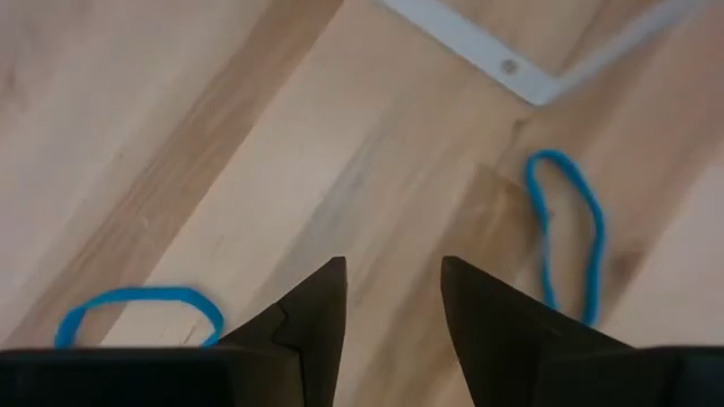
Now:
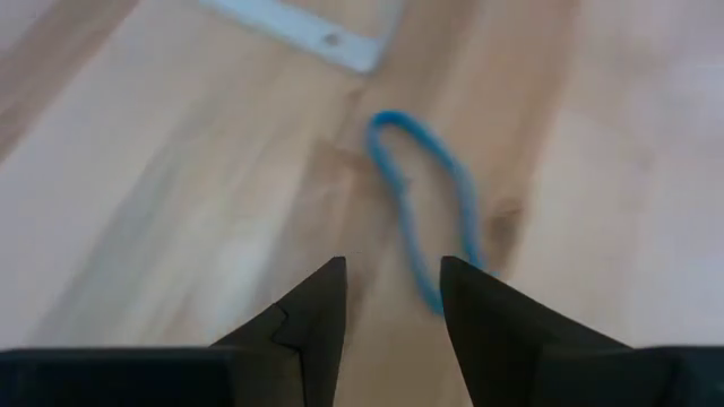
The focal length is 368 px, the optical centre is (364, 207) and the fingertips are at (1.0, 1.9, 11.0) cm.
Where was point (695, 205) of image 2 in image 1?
out of view
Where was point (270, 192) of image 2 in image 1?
[438, 205]
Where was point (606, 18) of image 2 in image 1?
out of view
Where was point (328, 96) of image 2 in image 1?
[497, 124]
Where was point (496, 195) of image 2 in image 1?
[625, 234]
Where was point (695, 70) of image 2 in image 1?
out of view
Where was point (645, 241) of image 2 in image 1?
out of view
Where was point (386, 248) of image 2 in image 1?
[522, 267]
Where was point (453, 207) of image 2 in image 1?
[585, 242]
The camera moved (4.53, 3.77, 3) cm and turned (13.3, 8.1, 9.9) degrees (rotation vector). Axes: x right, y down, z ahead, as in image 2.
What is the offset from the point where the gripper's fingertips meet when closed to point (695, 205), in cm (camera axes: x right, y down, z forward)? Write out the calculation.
Same point in image 1: out of view, so can't triangulate
Estimated depth ≈ 14.6 cm
Right of the camera ≈ 13.3 cm
Down from the camera ≈ -0.1 cm
From the fingertips = (right, down, depth) - fingertips = (13.3, -0.1, 14.6) - (1.0, 1.9, 11.0) = (12.3, -2.0, 3.6) cm
Is that point where the fingertips would close? no
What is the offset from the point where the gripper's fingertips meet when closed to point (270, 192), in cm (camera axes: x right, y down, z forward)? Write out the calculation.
Same point in image 1: (438, 205)
Lens distortion: small
Without the rotation = (438, 205) rotated by (-13.3, -8.1, -9.9) degrees = (392, 282)
Parallax in x = 392 - 270 = 122 px
Pixels from centre = 392 - 364 = 28 px
Depth = (focal length · move right - pixels from centre · move ahead) / parallax = (368 · 4.53 - 28 · 3) / 122 = (1667.04 - 84) / 122 = 1583.04 / 122 = 13.0 cm
Right of the camera = (x - centre x) · depth / focal length = (270 - 364) · 13.0 / 368 = -3.3 cm
Down from the camera = (y - centre y) · depth / focal length = (192 - 207) · 13.0 / 368 = -0.5 cm
From the fingertips = (right, down, depth) - fingertips = (-3.3, -0.5, 13.0) - (1.0, 1.9, 11.0) = (-4.3, -2.4, 2.0) cm
Is that point where the fingertips would close? no
